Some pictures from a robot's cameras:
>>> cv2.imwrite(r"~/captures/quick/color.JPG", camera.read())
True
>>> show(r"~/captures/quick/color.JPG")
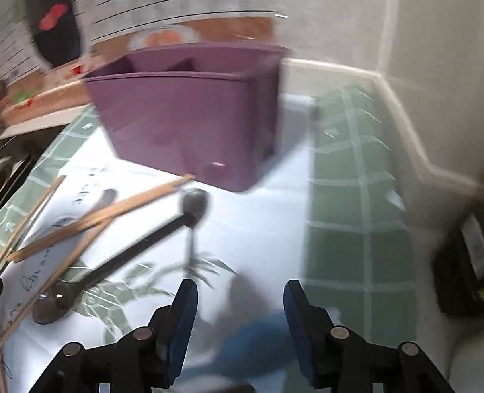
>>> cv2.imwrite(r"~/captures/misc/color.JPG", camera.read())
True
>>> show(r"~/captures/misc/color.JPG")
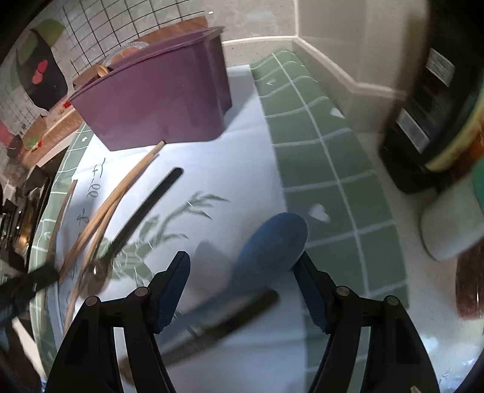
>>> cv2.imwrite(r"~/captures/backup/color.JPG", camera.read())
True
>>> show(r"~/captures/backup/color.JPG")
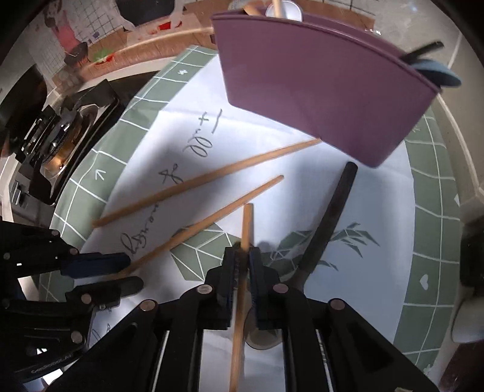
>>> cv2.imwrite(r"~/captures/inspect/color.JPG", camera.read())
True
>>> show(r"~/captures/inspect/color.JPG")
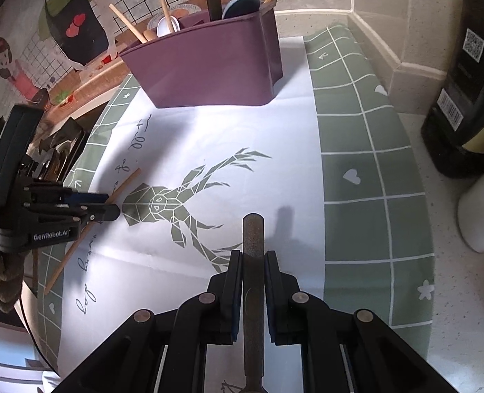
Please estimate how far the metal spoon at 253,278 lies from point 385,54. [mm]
Around 246 mm, point to point.
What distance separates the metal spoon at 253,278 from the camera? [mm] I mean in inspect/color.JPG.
Approximately 104 mm.
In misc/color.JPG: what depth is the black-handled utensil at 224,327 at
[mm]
About 104 mm.
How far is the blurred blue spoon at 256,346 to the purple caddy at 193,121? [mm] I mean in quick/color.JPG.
It comes to 159 mm.
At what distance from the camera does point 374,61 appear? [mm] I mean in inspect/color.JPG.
Roughly 174 mm from the viewpoint.
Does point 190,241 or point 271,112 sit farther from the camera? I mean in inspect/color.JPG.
Probably point 271,112.
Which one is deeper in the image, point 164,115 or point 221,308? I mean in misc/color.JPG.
Point 164,115, by depth.
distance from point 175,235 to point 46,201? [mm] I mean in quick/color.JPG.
About 190 mm, straight-line.
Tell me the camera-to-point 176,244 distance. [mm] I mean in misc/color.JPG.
Roughly 141 mm.
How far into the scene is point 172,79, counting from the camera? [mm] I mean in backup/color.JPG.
I'd estimate 214 mm.
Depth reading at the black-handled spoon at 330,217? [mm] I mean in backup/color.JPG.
The black-handled spoon at 330,217 sits about 131 mm away.
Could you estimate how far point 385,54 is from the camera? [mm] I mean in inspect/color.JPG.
Roughly 148 mm from the viewpoint.
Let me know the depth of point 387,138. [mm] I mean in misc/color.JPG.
Estimated at 131 mm.
